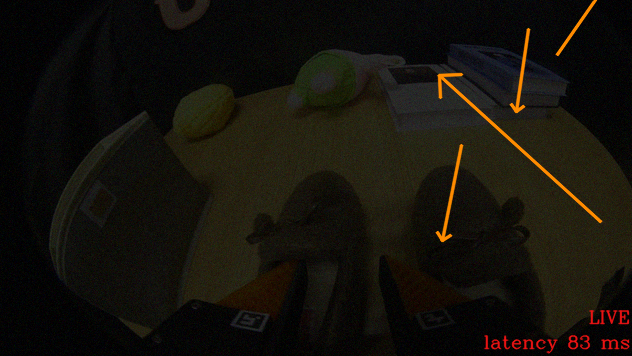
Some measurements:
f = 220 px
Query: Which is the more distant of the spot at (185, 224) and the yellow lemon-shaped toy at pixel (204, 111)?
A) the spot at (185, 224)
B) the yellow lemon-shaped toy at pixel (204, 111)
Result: B
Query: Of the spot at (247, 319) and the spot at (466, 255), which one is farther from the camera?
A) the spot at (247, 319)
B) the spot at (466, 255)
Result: B
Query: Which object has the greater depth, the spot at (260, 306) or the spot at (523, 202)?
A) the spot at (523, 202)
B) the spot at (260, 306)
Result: A
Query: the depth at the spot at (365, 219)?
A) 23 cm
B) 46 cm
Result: A
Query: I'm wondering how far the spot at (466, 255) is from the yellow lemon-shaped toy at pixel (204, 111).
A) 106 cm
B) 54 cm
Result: B
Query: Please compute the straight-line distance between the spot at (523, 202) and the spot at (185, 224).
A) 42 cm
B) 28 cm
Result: A
